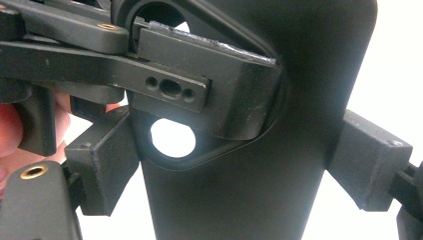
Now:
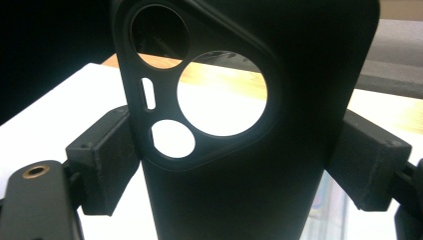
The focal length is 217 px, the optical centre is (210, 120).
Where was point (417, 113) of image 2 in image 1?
out of view
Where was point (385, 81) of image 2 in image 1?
out of view
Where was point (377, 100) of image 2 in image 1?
out of view
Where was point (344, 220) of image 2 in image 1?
out of view
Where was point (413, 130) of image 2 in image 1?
out of view
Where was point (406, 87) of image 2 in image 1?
out of view
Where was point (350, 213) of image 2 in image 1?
out of view
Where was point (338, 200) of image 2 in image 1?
out of view
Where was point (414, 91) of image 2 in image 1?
out of view
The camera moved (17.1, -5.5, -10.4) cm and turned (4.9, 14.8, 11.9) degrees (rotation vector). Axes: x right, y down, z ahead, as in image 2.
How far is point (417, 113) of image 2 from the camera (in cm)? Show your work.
Match in image 1: out of view, so can't triangulate
Estimated depth: about 34.3 cm
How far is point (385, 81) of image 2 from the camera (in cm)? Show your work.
Match in image 1: out of view, so can't triangulate
Estimated depth: about 120.2 cm
